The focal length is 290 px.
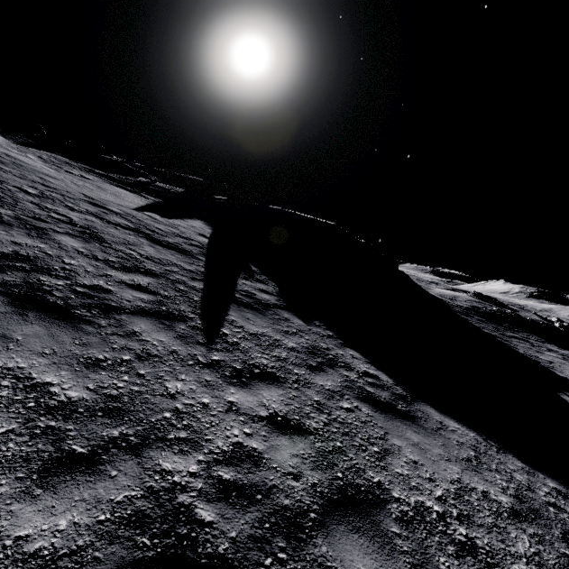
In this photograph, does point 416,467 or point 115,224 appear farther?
point 115,224

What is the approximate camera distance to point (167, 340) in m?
4.67

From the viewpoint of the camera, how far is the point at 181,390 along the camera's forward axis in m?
3.72

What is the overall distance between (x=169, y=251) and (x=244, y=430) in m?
7.49

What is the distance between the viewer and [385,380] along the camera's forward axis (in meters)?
6.56

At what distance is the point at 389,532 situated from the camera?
296 cm

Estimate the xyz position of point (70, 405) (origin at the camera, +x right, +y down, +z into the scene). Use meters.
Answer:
(-2.16, 1.22, 2.93)

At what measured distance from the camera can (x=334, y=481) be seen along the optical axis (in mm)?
3312

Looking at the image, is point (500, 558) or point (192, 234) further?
point (192, 234)

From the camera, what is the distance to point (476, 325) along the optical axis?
24.2m

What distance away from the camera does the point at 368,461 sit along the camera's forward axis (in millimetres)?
3835

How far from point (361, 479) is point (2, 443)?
11.8 feet

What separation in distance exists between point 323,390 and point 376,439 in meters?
1.11

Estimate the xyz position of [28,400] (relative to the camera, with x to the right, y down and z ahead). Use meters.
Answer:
(-2.48, 1.13, 2.80)

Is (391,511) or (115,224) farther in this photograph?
(115,224)

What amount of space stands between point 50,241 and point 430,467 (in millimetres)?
8615

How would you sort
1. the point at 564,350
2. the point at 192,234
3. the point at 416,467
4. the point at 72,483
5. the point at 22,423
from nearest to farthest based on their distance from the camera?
1. the point at 72,483
2. the point at 22,423
3. the point at 416,467
4. the point at 192,234
5. the point at 564,350

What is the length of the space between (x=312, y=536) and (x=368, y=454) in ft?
5.27

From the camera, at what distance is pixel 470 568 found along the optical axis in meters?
2.93

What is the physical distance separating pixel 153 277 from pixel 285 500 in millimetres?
5642

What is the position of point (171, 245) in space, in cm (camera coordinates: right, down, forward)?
(-403, -138, 1032)

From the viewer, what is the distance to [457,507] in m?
3.67

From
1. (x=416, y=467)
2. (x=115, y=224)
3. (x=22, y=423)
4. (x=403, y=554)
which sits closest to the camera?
(x=22, y=423)
